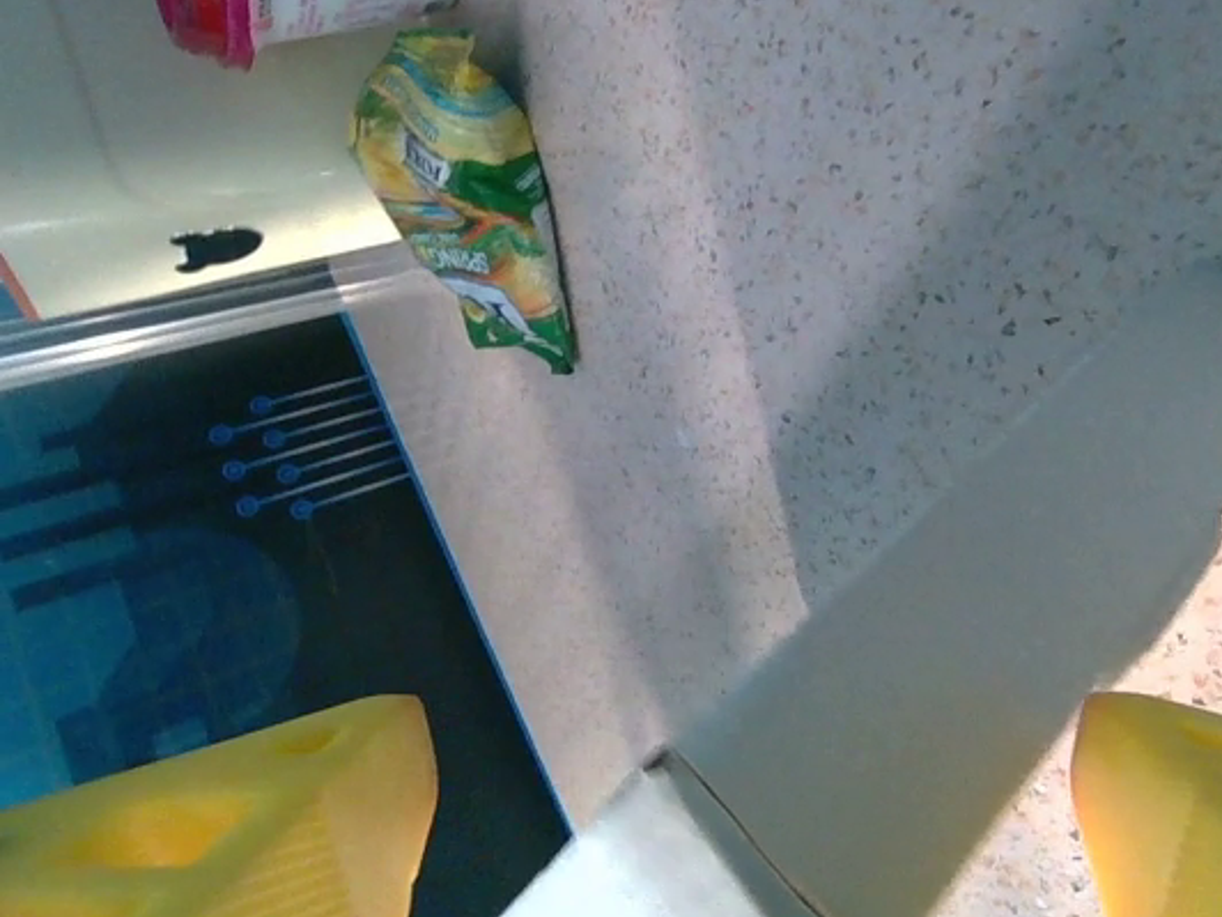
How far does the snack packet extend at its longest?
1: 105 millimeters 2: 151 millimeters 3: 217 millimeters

2

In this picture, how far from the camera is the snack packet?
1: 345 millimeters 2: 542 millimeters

1

